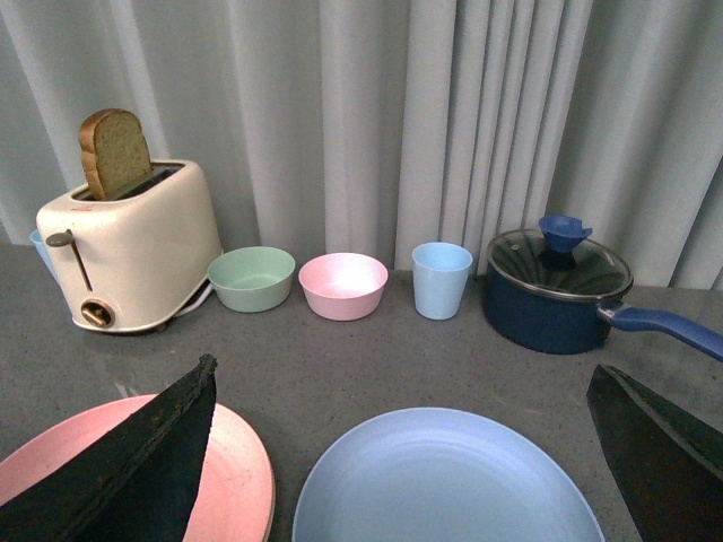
Checking the surface at (694, 335) against the surface at (311, 46), the one with less depth is the surface at (694, 335).
From where the picture was taken, the surface at (98, 194) is about 53.5 centimeters away.
The surface at (694, 335) lies at a distance from the surface at (166, 513) of about 48.4 centimeters.
Depth-wise, of the surface at (369, 352) and the surface at (166, 513), the nearer is the surface at (166, 513).
